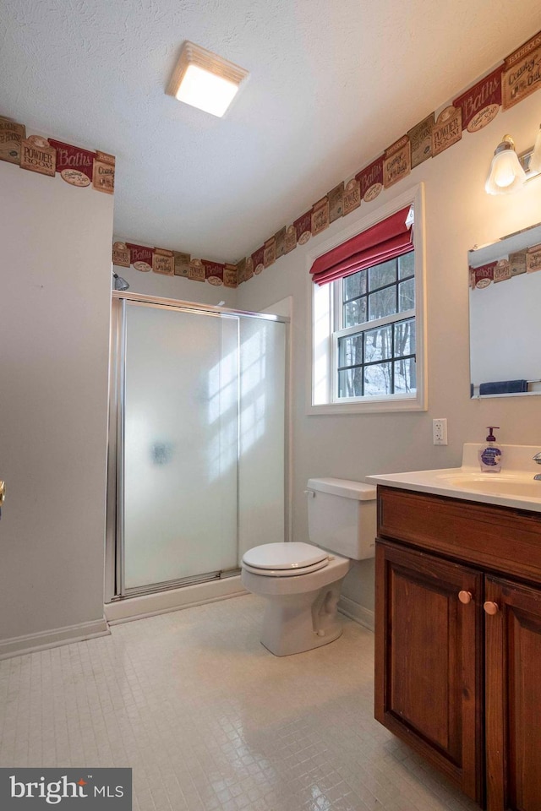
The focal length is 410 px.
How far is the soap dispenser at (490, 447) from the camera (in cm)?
151.2
